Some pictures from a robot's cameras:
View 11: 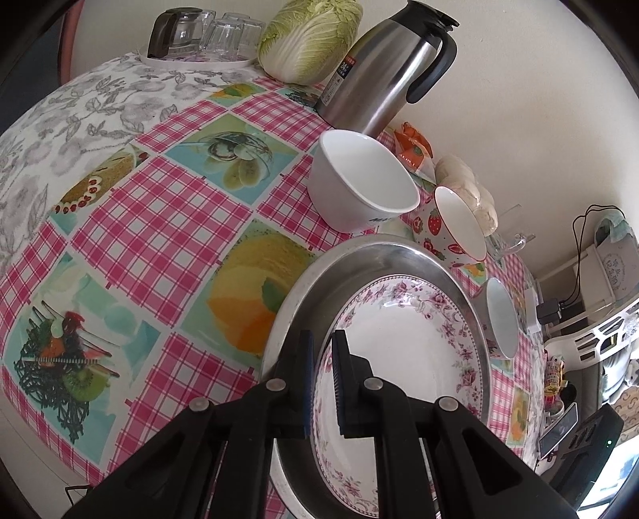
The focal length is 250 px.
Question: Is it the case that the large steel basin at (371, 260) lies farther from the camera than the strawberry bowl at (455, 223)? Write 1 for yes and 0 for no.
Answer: 0

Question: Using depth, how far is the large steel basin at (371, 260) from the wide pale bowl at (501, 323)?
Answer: approx. 27.8 cm

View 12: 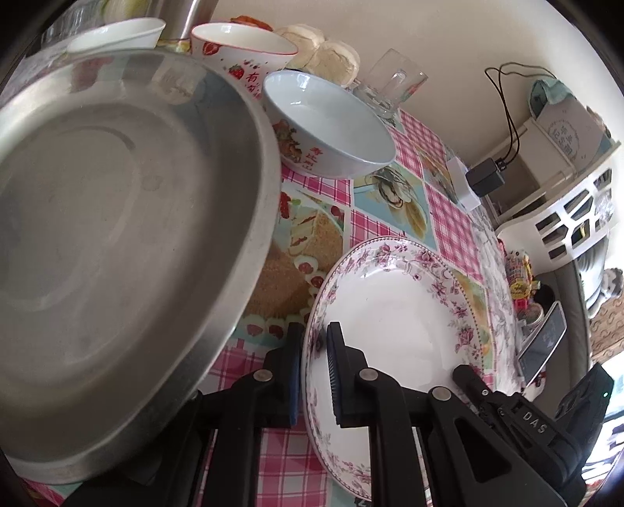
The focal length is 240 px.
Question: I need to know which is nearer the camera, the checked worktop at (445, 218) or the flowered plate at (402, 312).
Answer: the flowered plate

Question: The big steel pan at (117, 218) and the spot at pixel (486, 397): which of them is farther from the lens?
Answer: the spot at pixel (486, 397)

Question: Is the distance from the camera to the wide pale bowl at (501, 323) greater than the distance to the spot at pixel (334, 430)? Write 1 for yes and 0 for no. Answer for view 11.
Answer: 1

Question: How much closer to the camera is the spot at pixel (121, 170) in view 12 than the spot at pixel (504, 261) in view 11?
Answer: 39.0 cm

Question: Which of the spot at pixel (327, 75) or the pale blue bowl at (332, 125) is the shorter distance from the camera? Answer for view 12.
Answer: the pale blue bowl at (332, 125)

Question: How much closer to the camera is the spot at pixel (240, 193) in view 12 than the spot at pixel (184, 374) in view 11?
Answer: 4.9 cm

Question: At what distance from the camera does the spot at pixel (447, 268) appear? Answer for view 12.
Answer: approx. 18.5 cm

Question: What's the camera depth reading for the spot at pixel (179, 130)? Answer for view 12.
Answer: approx. 10.5 cm

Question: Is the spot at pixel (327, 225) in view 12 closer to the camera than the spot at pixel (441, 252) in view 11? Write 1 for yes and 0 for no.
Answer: 1

